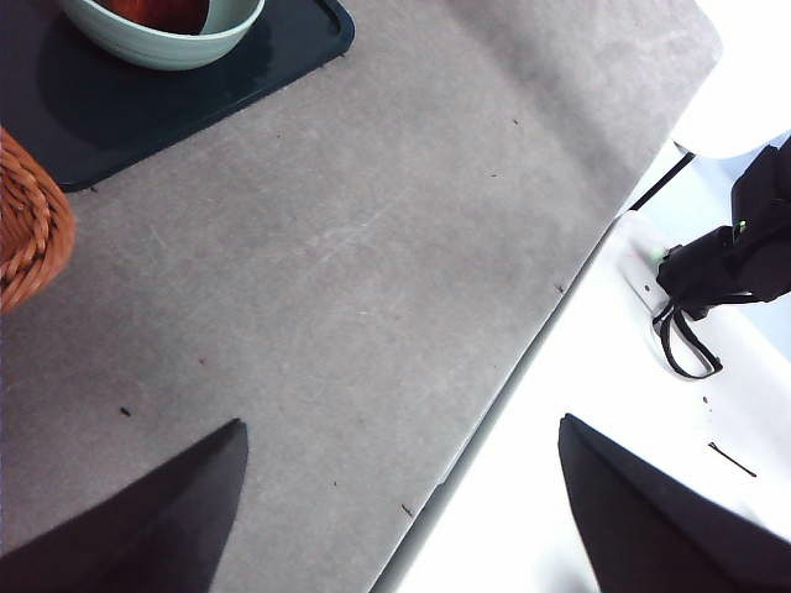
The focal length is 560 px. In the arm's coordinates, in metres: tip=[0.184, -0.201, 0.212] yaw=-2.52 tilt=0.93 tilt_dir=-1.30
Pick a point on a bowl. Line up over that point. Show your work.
Bowl: at (162, 37)
Going straight down, the gripper lands at: (246, 528)
Gap right in the image ≈ -0.086 m
Gap up in the image ≈ 0.229 m
Image right, in the arm's axes = (cos(yaw), sin(yaw)) = (cos(-2.52), sin(-2.52)) = (-0.813, -0.582)
Image up, in the arm's axes = (-sin(yaw), cos(yaw)) = (0.582, -0.813)
Move = gap right × image right + gap up × image up = -0.086 × (-0.813, -0.582) + 0.229 × (0.582, -0.813) = (0.203, -0.136) m
Target = tip + move = (0.184, -0.201) + (0.203, -0.136) = (0.387, -0.337) m
Distance to move = √(0.203² + (-0.136)²) = 0.244 m
Lined up already (within 0.02 m)? 0.244 ≥ 0.02, so no
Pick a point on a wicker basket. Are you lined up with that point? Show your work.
Wicker basket: at (26, 221)
Going straight down, the gripper lands at: (246, 528)
Gap right in the image ≈ -0.114 m
Gap up in the image ≈ 0.105 m
Image right, in the arm's axes = (cos(yaw), sin(yaw)) = (cos(-2.52), sin(-2.52)) = (-0.813, -0.582)
Image up, in the arm's axes = (-sin(yaw), cos(yaw)) = (0.582, -0.813)
Move = gap right × image right + gap up × image up = -0.114 × (-0.813, -0.582) + 0.105 × (0.582, -0.813) = (0.154, -0.019) m
Target = tip + move = (0.184, -0.201) + (0.154, -0.019) = (0.338, -0.220) m
Distance to move = √(0.154² + (-0.019)²) = 0.155 m
Lined up (within 0.02 m)? 0.155 ≥ 0.02, so no
